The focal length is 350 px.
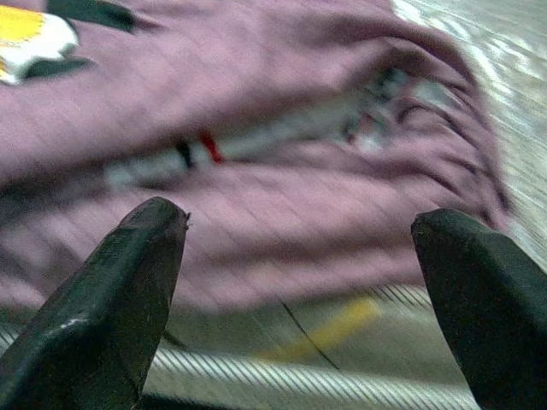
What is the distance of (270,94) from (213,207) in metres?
0.070

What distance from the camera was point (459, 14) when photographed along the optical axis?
2.076 ft

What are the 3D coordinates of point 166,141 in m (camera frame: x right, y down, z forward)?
(-0.054, -0.031, 0.175)

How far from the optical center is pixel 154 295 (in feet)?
0.249

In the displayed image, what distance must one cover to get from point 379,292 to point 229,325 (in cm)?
8.3

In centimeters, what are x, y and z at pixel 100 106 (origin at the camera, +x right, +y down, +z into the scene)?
(-8.1, -4.5, 16.3)

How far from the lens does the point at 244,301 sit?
170 mm

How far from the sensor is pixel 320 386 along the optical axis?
0.213 metres

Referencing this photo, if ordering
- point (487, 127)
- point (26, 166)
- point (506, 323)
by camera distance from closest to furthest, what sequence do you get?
point (506, 323), point (26, 166), point (487, 127)

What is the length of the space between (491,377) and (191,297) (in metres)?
0.127

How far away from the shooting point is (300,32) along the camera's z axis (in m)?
0.205

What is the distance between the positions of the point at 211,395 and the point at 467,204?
0.623 feet

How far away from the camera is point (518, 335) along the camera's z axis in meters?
0.061

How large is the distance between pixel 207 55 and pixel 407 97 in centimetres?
14.7

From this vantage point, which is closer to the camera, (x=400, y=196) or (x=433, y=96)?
(x=400, y=196)

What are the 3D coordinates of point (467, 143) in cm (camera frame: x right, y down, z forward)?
(13.1, -4.0, 23.6)

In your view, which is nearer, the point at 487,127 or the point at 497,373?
the point at 497,373

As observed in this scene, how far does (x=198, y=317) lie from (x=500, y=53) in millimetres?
579

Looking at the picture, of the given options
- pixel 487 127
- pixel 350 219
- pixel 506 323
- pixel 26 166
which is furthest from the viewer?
pixel 487 127

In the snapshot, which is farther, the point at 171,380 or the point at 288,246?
the point at 171,380

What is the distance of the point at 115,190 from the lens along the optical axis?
171 mm

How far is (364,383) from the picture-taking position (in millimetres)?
212

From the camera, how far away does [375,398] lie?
0.711 feet
